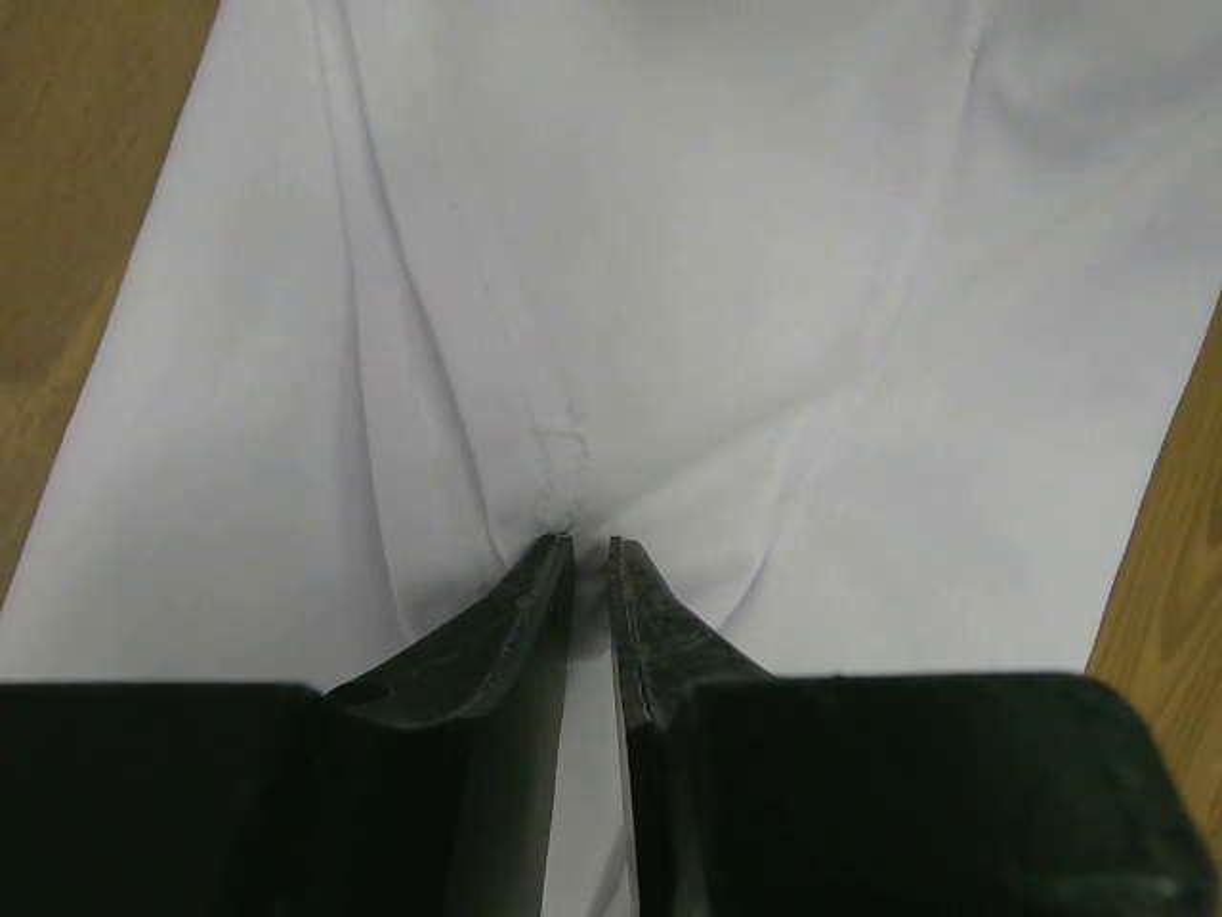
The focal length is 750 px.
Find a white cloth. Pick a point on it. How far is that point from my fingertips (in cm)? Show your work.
Where the fingertips would meet: pixel (586, 550), depth ~ 14.9 cm
White cloth: pixel (808, 297), depth ~ 16.2 cm
Forward = object depth - fingertip depth = 16.2 - 14.9 = 1.3 cm
Right of the fingertips ~ 4.8 cm
Down from the fingertips ~ -5.4 cm
Distance = sqrt(forward**2 + right**2 + down**2) = sqrt(1.3**2 + 4.8**2 + (-5.4)**2) = 7.3 cm
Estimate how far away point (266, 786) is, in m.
0.033
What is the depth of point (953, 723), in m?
0.033
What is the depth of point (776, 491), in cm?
16.5
